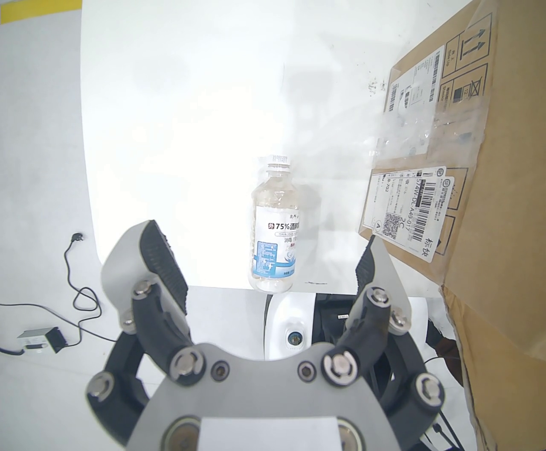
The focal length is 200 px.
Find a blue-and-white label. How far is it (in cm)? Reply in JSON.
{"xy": [277, 226], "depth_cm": 24.6}
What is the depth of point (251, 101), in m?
0.273
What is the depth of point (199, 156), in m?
0.289
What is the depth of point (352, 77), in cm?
26.4
